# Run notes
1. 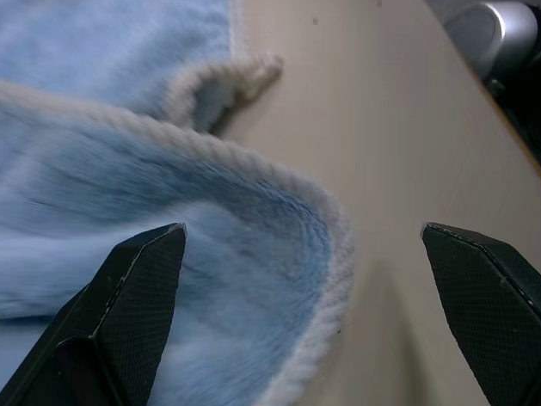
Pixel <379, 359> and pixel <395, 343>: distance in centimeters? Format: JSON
{"value_cm": 0.7}
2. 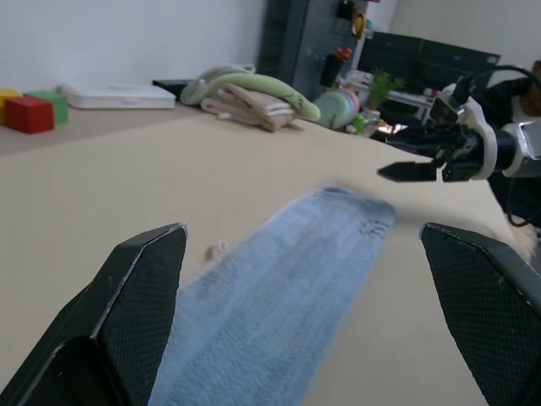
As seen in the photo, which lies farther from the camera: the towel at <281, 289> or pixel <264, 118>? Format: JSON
{"value": "pixel <264, 118>"}
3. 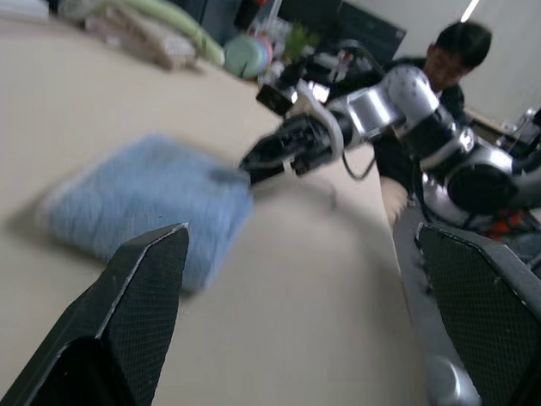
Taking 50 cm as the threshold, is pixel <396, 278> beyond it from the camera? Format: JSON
{"value": false}
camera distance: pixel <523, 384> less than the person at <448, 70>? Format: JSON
{"value": true}
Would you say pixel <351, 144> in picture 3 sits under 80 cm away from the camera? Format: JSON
{"value": true}
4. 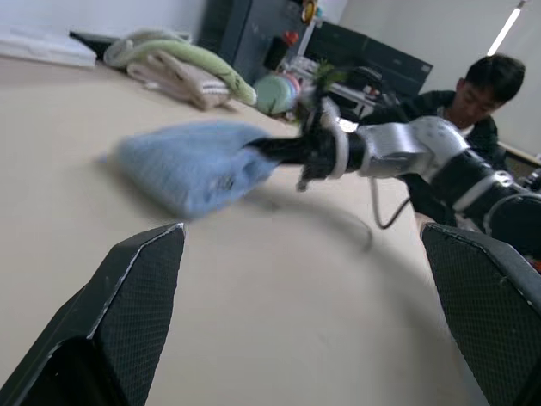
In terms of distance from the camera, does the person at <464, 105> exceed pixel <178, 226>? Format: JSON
{"value": true}
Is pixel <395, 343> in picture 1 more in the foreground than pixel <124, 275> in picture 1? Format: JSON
{"value": false}
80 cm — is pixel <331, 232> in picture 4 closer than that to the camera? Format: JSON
{"value": true}
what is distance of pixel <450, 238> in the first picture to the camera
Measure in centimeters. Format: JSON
{"value_cm": 8.5}
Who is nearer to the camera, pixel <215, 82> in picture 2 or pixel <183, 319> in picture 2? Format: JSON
{"value": "pixel <183, 319> in picture 2"}
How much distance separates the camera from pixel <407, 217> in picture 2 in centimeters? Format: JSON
{"value_cm": 43.2}
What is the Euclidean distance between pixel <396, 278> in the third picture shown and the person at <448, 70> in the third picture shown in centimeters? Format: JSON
{"value_cm": 111.5}
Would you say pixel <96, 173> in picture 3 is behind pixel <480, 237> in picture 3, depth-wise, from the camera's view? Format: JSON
{"value": true}
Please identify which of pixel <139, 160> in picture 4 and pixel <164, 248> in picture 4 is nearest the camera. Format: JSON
{"value": "pixel <164, 248> in picture 4"}
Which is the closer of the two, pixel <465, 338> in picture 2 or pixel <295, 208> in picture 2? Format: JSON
{"value": "pixel <465, 338> in picture 2"}
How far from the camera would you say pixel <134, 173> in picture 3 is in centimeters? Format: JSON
{"value_cm": 25.1}
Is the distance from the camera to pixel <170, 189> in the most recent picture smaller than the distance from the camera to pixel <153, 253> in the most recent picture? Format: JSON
{"value": false}
